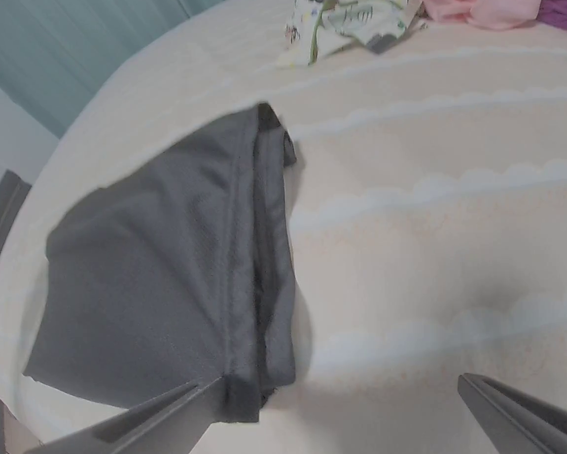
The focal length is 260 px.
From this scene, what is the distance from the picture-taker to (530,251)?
87 mm

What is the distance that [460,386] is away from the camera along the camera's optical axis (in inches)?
2.85

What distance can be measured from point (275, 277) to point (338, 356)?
54mm

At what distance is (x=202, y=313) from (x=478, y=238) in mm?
148

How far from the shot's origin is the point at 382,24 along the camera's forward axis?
207mm

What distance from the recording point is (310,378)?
106 millimetres

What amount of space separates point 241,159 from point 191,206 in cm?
4.4

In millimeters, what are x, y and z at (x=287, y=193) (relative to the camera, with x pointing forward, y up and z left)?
(169, 22, -2)

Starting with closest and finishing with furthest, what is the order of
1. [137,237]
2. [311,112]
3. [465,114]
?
[465,114]
[137,237]
[311,112]

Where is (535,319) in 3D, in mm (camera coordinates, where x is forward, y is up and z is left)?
(73, -38, -109)

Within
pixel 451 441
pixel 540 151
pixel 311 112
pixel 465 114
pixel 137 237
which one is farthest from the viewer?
pixel 311 112

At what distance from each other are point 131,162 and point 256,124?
0.737ft

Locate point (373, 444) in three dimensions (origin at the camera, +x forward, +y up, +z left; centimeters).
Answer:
(8.0, -9.2, -3.4)

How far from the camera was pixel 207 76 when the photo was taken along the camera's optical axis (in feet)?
1.172

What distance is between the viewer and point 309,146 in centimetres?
18.3

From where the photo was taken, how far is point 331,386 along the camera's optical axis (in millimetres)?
100

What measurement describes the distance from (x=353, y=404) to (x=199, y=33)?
2.729 ft

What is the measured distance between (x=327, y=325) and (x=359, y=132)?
13.1 centimetres

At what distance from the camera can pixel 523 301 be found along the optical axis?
3.12 inches

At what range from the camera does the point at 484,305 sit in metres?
0.087

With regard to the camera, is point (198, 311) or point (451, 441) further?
point (198, 311)

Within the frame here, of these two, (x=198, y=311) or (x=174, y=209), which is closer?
(x=198, y=311)
